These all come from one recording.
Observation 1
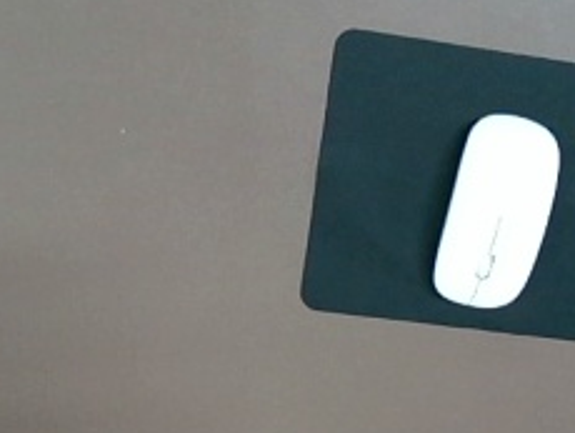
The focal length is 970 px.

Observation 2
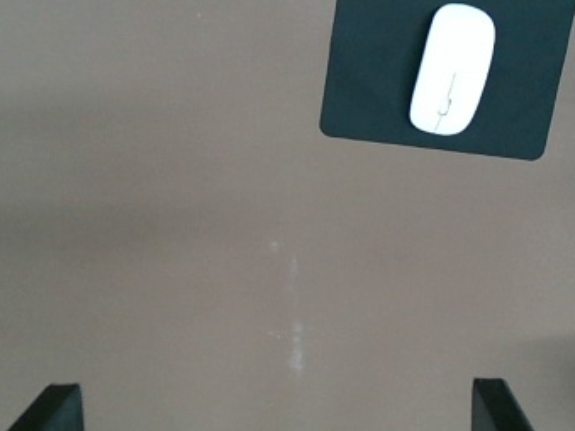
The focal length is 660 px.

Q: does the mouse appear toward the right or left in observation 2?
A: Right
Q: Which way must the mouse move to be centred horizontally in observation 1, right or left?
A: Left
